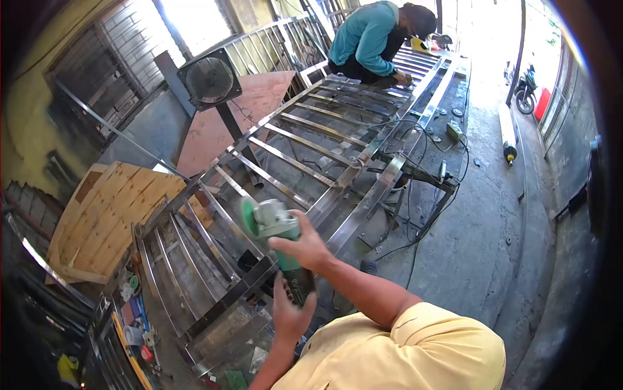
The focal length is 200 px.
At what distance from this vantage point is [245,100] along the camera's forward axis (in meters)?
1.82

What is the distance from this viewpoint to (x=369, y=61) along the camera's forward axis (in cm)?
81.9

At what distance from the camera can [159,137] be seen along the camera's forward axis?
1.52m

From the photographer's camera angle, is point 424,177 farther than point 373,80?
No

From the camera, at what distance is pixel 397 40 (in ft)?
2.35

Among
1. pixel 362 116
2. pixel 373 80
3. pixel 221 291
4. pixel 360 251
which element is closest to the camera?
pixel 221 291

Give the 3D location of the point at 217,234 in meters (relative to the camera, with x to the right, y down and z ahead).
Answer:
(-0.694, 0.395, 1.542)

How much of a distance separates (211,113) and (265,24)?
1.17 m

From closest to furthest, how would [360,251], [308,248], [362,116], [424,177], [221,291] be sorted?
[308,248], [221,291], [424,177], [362,116], [360,251]

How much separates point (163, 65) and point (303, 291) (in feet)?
6.34

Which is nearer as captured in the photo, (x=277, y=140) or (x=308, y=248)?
(x=308, y=248)

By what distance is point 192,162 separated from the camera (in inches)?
66.54

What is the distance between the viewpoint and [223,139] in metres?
1.80

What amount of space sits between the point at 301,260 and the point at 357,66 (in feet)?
3.58

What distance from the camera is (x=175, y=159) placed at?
5.668 feet

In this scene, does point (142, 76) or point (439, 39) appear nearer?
point (142, 76)

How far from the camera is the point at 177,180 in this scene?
1.50m

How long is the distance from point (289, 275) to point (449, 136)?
3.493ft

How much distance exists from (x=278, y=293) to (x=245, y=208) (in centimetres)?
18.8

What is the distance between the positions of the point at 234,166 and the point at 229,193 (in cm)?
28.6

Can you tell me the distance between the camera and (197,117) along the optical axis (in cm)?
157.5

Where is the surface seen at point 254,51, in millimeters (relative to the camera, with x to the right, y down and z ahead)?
(-482, -1424, 1712)

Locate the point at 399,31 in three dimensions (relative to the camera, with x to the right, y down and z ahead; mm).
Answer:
(501, -780, 680)
